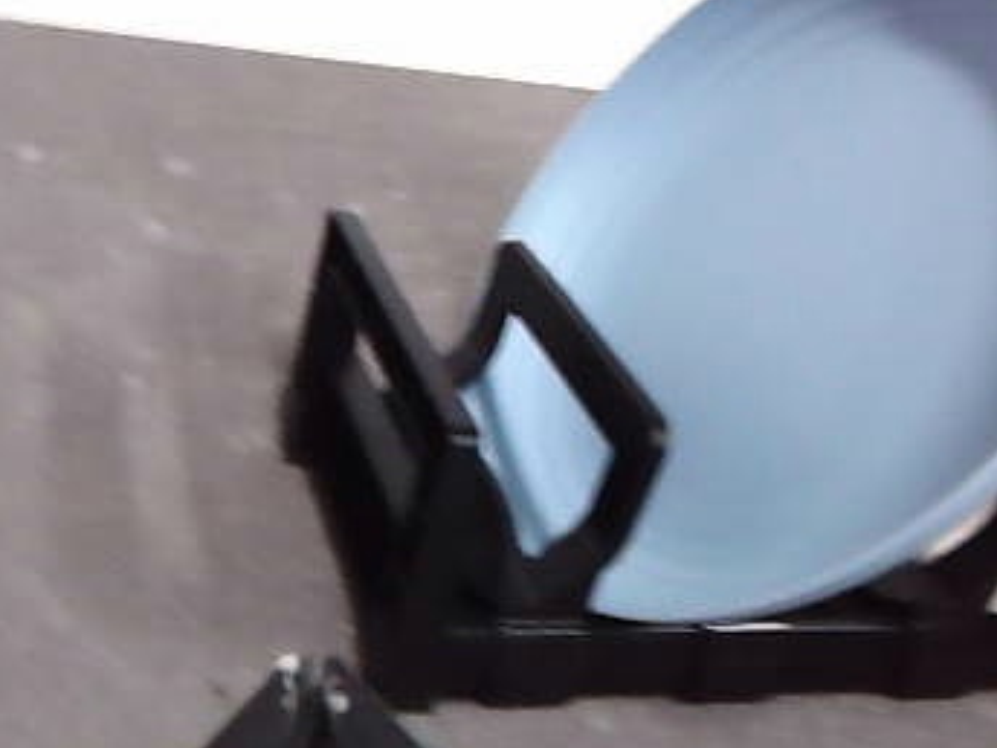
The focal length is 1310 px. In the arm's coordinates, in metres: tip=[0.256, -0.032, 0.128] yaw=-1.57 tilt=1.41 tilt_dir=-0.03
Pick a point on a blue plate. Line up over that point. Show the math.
Blue plate: pixel (859, 215)
Spot straight below the gripper: below the picture
Error right in the picture ≈ 0.149 m
Error up in the picture ≈ 0.229 m
Picture right, in the arm's axes = (cos(yaw), sin(yaw)) = (cos(-1.57), sin(-1.57)) = (0.001, -1.000)
Picture up, in the arm's axes = (-sin(yaw), cos(yaw)) = (1.000, 0.001)
Move = error right × picture right + error up × picture up = 0.149 × (0.001, -1.000) + 0.229 × (1.000, 0.001) = (0.229, -0.149) m
New position = tip + move = (0.256, -0.032) + (0.229, -0.149) = (0.485, -0.181) m
Length of the move = √(0.229² + (-0.149)²) = 0.273 m
Lined up before moving (within 0.02 m)? 0.273 ≥ 0.02, so no
